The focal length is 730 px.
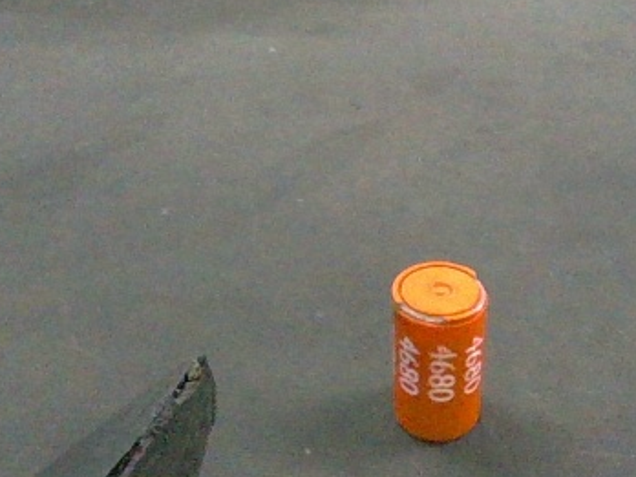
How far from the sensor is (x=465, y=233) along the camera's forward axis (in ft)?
1.760

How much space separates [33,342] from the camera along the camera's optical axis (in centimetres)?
45.9

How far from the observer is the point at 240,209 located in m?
0.585

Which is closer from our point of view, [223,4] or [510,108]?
[510,108]

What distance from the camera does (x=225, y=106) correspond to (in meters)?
0.775

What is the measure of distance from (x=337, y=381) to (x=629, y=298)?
0.200 m

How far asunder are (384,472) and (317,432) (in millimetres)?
43

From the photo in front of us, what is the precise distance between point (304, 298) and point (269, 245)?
0.238 feet

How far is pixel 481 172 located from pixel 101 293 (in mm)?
321

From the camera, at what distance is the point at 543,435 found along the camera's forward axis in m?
0.362

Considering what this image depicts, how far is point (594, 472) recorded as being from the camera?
0.339 metres

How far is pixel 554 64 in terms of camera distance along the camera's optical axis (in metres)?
0.862

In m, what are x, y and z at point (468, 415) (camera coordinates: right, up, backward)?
(0.076, -0.089, -0.362)

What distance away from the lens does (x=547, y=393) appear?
387 millimetres

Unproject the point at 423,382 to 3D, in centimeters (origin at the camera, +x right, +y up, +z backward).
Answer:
(5.0, -6.9, -34.7)

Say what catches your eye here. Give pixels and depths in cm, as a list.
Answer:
- orange cap (441,349): 33.2 cm

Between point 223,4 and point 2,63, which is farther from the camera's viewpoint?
point 223,4

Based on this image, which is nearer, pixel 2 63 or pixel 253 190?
pixel 253 190
